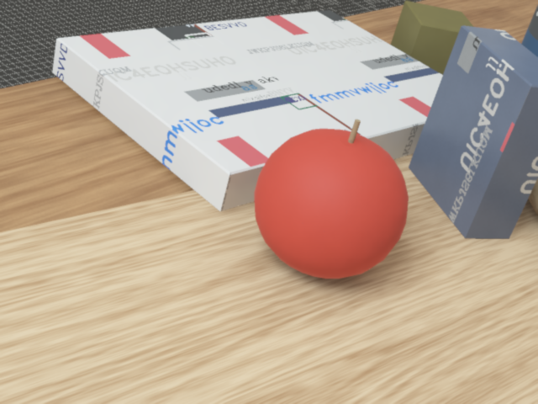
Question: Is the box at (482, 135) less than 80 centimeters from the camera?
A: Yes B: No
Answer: A

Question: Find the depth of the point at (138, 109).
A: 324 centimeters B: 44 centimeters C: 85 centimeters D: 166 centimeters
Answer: B

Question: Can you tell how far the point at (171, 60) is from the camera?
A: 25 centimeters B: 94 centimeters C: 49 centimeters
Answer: C

